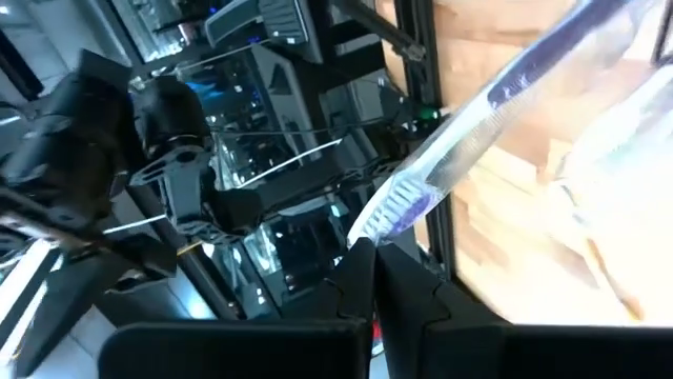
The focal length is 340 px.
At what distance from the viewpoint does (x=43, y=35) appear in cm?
267.1

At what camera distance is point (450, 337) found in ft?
0.162

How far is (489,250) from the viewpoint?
61.4 centimetres

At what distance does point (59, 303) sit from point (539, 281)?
574mm

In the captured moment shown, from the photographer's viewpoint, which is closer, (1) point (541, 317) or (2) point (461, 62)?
(2) point (461, 62)

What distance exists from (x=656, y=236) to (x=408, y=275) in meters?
0.378

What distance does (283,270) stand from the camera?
4.115 meters

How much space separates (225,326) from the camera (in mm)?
35

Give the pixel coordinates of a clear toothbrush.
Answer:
(494, 105)

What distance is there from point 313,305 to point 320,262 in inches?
168.54

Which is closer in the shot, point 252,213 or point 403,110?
point 252,213

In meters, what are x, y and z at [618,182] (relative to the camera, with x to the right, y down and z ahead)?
(0.278, -0.010, 0.335)

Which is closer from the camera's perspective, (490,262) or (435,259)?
(490,262)

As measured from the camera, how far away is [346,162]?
0.557m

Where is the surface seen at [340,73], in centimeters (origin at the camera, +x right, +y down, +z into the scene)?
(0.1, -33.2, 94.4)

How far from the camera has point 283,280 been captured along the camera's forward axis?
4.157 meters

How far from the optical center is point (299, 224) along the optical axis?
389.5 centimetres

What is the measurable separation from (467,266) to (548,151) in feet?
1.280
